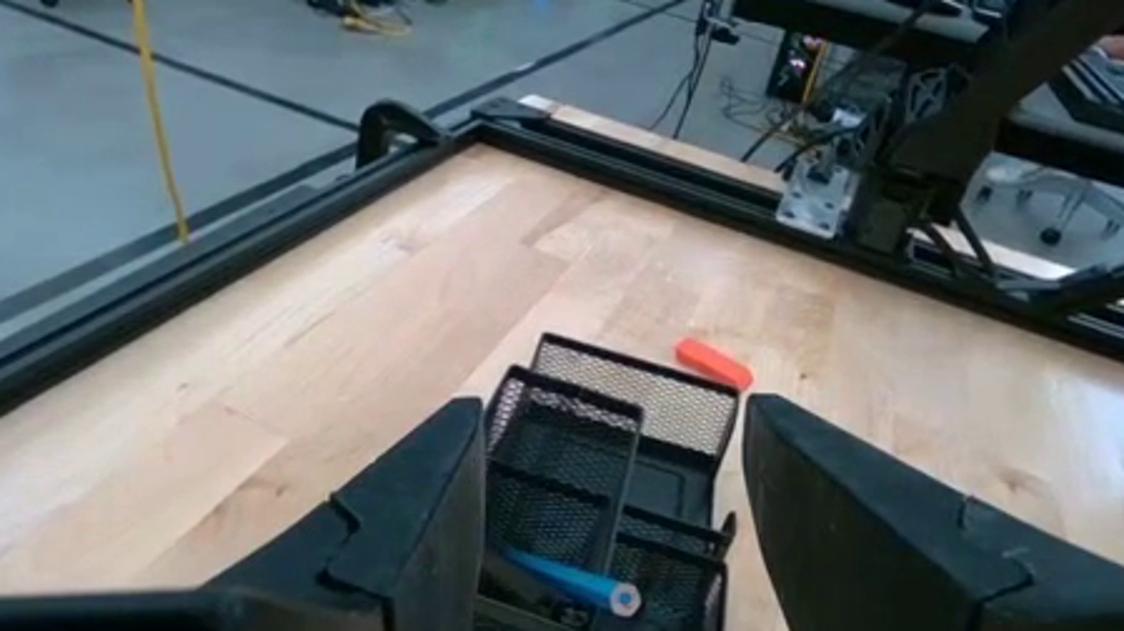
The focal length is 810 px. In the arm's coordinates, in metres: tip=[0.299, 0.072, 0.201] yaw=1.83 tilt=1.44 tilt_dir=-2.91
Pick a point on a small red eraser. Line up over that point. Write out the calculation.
Small red eraser: pixel (689, 346)
Going straight down, the gripper lands: below the picture
Error right in the picture ≈ 0.123 m
Error up in the picture ≈ 0.352 m
Picture right, in the arm's axes = (cos(yaw), sin(yaw)) = (cos(1.83), sin(1.83)) = (-0.256, 0.967)
Picture up, in the arm's axes = (-sin(yaw), cos(yaw)) = (-0.967, -0.256)
Move = error right * picture right + error up * picture up = 0.123 * (-0.256, 0.967) + 0.352 * (-0.967, -0.256) = (-0.372, 0.029) m
New position = tip + move = (0.299, 0.072) + (-0.372, 0.029) = (-0.073, 0.101) m
Length of the move = sqrt((-0.372)^2 + 0.029^2) = 0.373 m
Lined up to begin with (within 0.02 m)? 0.373 >= 0.02, so no
